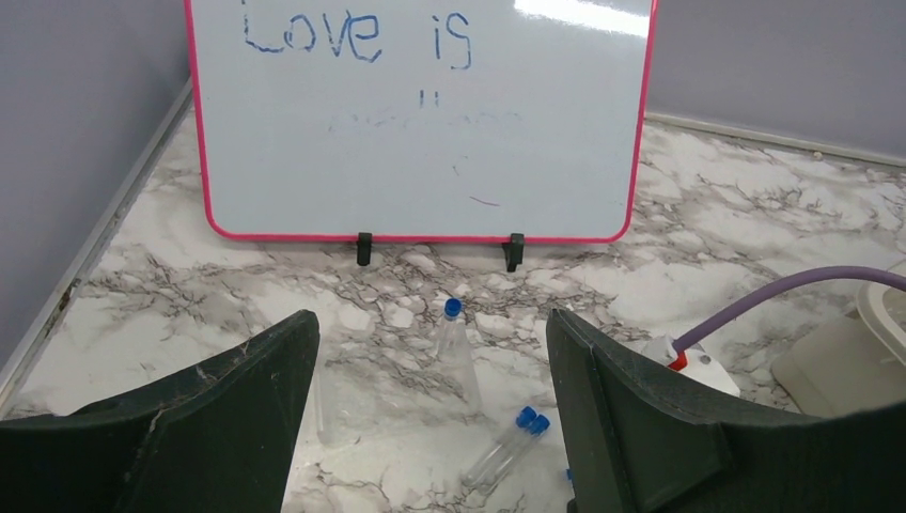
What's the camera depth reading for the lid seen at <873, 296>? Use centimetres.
34.9 cm
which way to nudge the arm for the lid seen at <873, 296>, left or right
Right
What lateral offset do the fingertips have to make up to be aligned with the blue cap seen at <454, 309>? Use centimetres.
Right 0.6 cm
